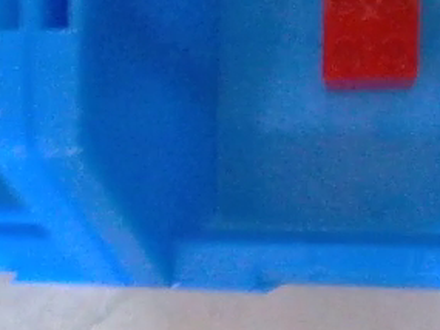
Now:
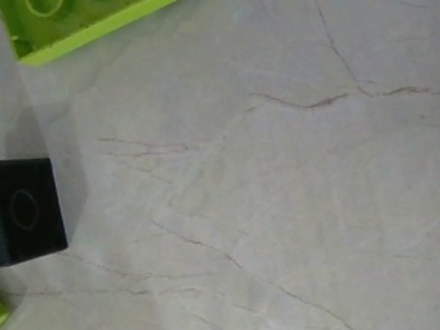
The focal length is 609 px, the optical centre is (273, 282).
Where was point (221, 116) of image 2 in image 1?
out of view
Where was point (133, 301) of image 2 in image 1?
out of view
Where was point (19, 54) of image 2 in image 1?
out of view
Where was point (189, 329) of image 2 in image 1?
out of view
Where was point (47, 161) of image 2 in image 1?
out of view
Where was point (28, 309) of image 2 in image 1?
out of view
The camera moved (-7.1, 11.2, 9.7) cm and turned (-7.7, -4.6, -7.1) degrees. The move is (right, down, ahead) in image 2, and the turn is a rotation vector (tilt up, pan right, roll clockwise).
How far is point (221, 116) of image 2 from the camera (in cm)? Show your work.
Match in image 1: out of view, so can't triangulate
Estimated depth ~ 18.6 cm
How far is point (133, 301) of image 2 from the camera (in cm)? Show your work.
Match in image 1: out of view, so can't triangulate
Estimated depth ~ 20.8 cm
